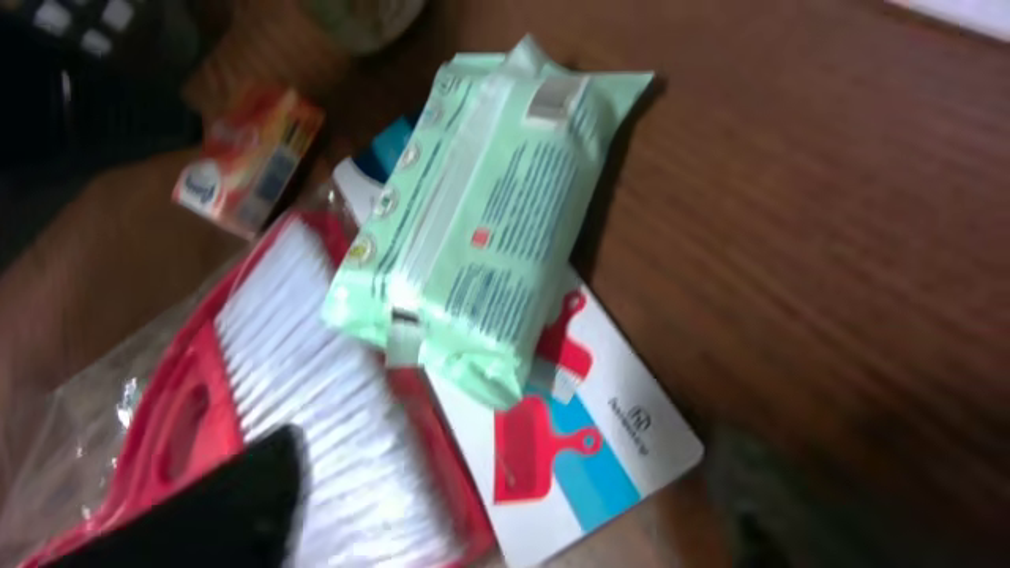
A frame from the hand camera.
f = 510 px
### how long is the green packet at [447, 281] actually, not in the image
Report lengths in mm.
Probably 122mm.

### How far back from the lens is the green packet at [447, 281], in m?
Roughly 0.164m.

